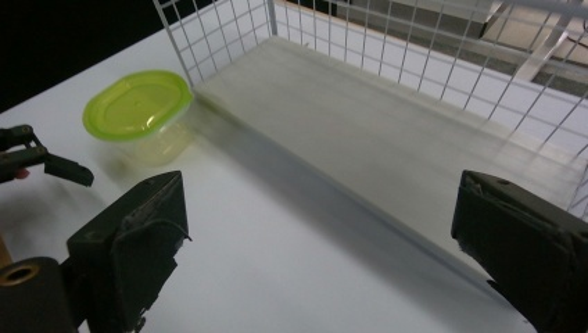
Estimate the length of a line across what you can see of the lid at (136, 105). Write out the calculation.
True span ≈ 10.1 cm
Endpoints: (93, 134), (180, 76)
Span in pixels = sqrt((180 - 93)^2 + (134 - 76)^2) = 105 px
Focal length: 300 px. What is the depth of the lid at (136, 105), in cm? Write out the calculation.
Depth = focal length * true span / span in pixels = 300 * 10.1 / 105 = 28.9 cm
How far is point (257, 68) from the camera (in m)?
0.393
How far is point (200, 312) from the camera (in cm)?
23.2
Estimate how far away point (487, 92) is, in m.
0.347
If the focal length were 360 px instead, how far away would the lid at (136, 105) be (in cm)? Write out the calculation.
Depth = focal length * true span / span in pixels = 360 * 10.1 / 105 = 34.6 cm
